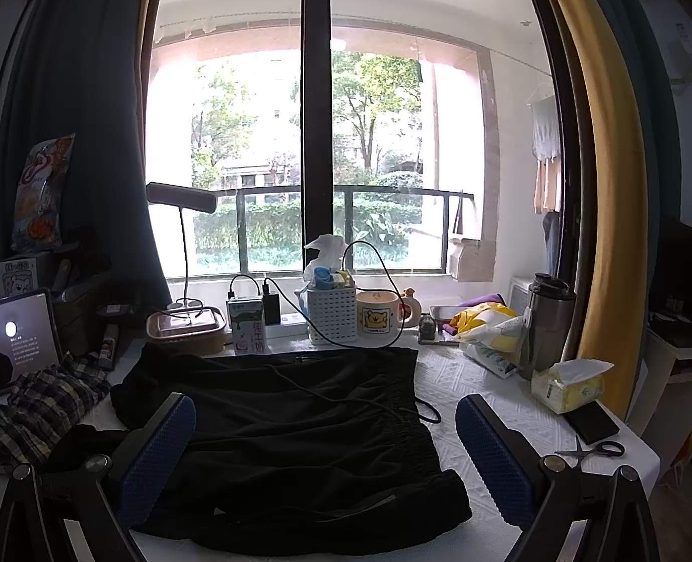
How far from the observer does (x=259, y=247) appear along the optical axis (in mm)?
2175

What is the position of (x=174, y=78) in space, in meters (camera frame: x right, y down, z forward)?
(-1.213, -1.535, 1.649)

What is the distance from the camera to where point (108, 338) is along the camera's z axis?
45.9cm

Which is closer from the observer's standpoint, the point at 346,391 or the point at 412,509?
the point at 412,509

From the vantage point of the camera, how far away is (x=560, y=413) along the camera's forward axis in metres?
0.322

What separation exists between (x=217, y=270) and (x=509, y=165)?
2.347 meters

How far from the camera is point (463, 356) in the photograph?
543 millimetres

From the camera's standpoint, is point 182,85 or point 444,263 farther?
point 444,263

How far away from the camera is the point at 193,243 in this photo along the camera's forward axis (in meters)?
2.077

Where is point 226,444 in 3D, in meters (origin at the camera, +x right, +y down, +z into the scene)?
(-0.137, 0.187, 0.301)

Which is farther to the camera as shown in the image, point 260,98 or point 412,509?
point 260,98

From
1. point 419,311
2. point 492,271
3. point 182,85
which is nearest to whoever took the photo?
point 419,311

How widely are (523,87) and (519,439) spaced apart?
2.383 metres

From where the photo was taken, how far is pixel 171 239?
2.030m

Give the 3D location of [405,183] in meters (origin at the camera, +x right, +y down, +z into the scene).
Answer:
(0.453, -0.747, 2.249)

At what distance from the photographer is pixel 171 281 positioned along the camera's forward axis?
6.868 ft

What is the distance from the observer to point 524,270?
2.131 meters

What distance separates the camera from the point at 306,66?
60.9 cm

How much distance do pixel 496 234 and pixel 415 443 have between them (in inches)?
89.21

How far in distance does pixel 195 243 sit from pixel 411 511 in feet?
7.405

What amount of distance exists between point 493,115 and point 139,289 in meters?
2.484

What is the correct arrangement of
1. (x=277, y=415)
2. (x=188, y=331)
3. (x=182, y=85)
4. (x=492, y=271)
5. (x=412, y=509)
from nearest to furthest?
1. (x=412, y=509)
2. (x=277, y=415)
3. (x=188, y=331)
4. (x=182, y=85)
5. (x=492, y=271)

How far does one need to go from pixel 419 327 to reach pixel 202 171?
77.15 inches
